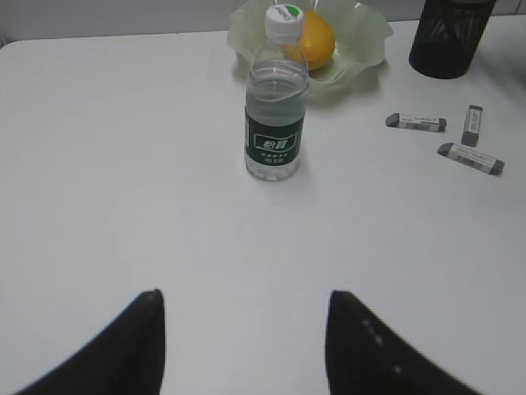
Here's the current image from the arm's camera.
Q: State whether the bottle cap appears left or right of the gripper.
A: Right.
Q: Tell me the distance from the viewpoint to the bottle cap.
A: 363 millimeters.
